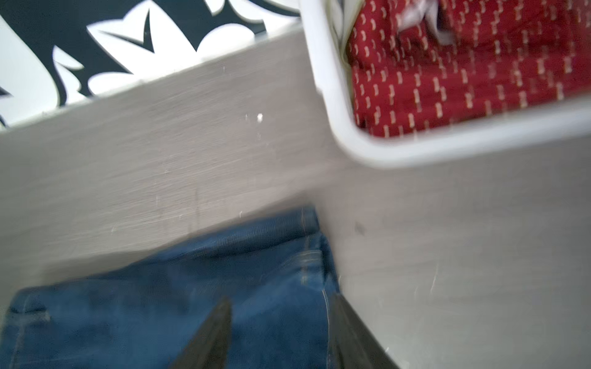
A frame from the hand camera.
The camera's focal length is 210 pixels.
In the wrist image, what vertical offset does the denim have from the end effector's pointing axis? Reply in plain English.
Approximately 156 mm down.

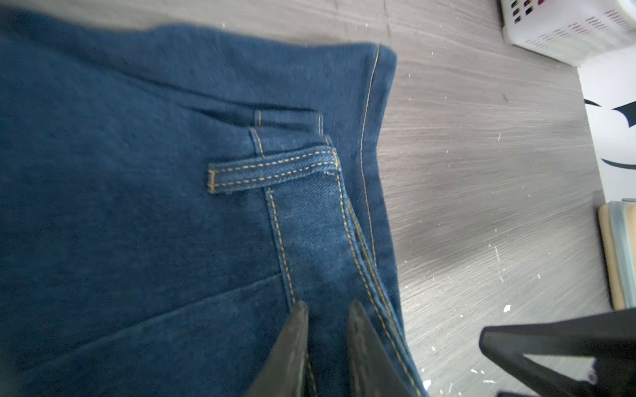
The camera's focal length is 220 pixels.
In the wrist image, what vertical offset does the denim at pixel (193, 201) have from the end effector's pointing axis? Reply in plain English.
Approximately 35 mm up.

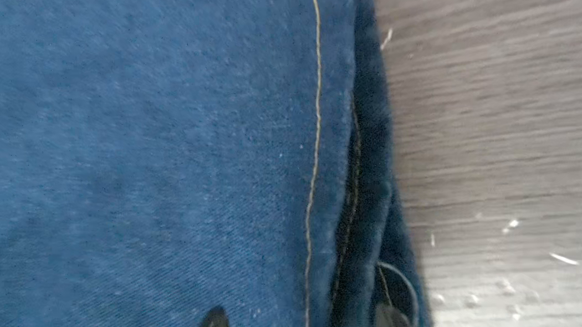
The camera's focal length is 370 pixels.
In the wrist image, what vertical offset does the denim have from the end effector's pointing axis? Reply in plain English.
Approximately 16 mm up.

